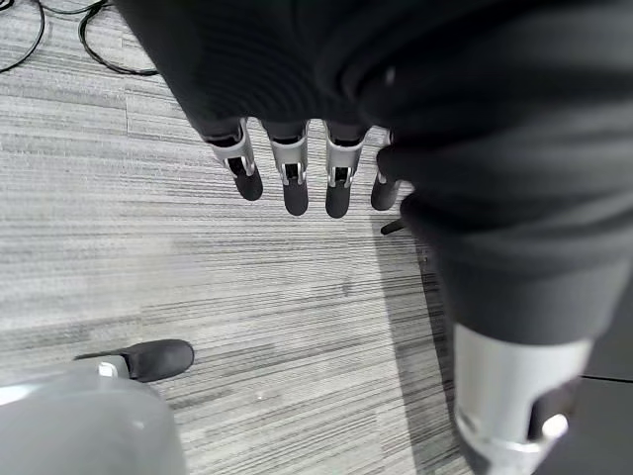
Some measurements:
3D dist the spot at pixel [235, 416] to the spot at pixel [382, 294]: 0.441 m
the spot at pixel [474, 428] distance to camera: 0.080 m
the spot at pixel [235, 416] distance from viewpoint: 0.586 m
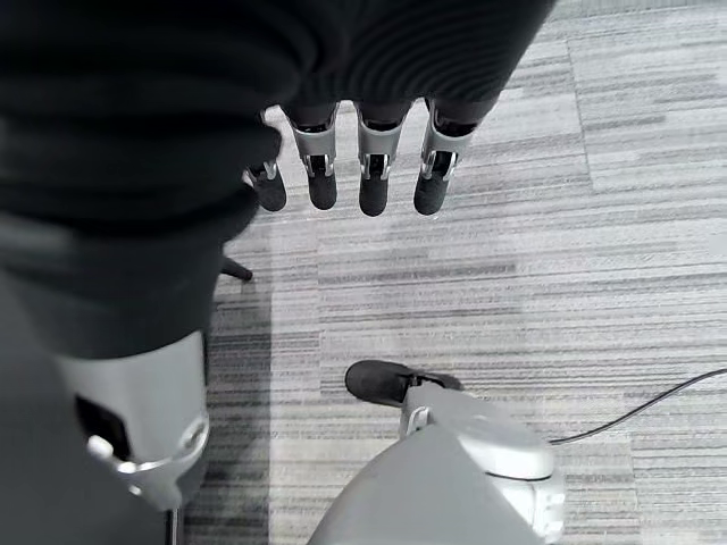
3D dist the spot at pixel [230, 402] to the spot at pixel [682, 446]: 0.690 m
the spot at pixel [682, 446] distance to camera: 0.504 m
the spot at pixel [230, 402] distance from viewpoint: 0.621 m
